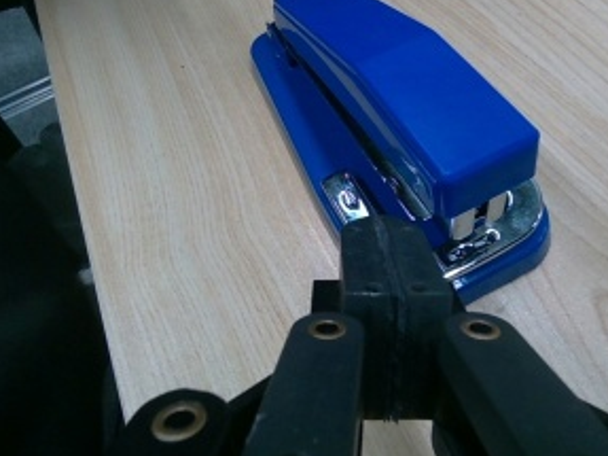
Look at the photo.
Query: Estimate depth: the point at (376, 13). Tell me briefly.
Result: Roughly 12.1 centimeters.
Query: Estimate depth: the point at (119, 43). Tell me briefly.
Result: Roughly 22.7 centimeters.
Query: Estimate depth: the point at (528, 37). Tell me briefly.
Result: Roughly 17.3 centimeters.
Query: Estimate depth: the point at (153, 217). Tell me briefly.
Result: Roughly 16.9 centimeters.
